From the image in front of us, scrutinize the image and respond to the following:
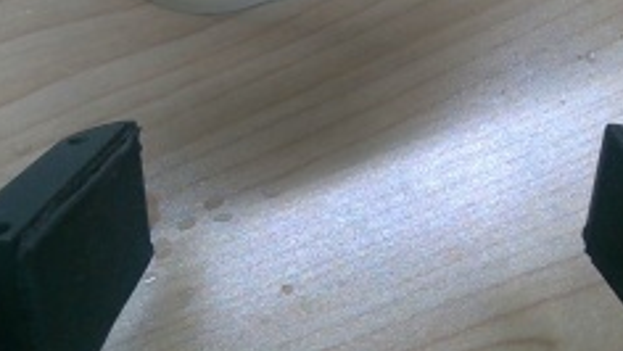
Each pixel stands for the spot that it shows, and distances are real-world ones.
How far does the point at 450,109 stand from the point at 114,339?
8.8 cm

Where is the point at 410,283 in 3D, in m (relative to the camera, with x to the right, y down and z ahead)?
(0.020, 0.022, 0.117)

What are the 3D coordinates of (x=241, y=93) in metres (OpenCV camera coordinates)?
(-0.016, -0.019, 0.136)

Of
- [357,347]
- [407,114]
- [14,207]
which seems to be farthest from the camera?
[407,114]

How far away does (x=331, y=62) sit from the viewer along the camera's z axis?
14.0 cm

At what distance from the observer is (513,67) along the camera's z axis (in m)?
0.141

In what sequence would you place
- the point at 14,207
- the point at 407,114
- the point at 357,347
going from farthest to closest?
the point at 407,114 → the point at 357,347 → the point at 14,207

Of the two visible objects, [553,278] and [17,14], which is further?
[17,14]

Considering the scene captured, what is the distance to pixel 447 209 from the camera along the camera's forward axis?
4.89 inches

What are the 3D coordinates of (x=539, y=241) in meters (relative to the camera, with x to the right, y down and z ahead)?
(0.049, 0.014, 0.121)

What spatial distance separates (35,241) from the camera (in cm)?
6.8

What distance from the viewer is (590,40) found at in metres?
0.144

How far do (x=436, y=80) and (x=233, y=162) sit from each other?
0.173 feet

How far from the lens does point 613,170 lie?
0.296 feet

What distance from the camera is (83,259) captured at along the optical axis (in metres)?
0.078

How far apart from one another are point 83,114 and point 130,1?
34 millimetres

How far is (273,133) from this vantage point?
13.1 centimetres

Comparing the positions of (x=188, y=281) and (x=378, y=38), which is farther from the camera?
(x=378, y=38)

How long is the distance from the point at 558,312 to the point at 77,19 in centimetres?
13.0

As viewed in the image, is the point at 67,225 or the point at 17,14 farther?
the point at 17,14

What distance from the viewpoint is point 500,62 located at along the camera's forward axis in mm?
141

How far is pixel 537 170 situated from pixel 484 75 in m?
0.027

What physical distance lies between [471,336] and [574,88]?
68 millimetres
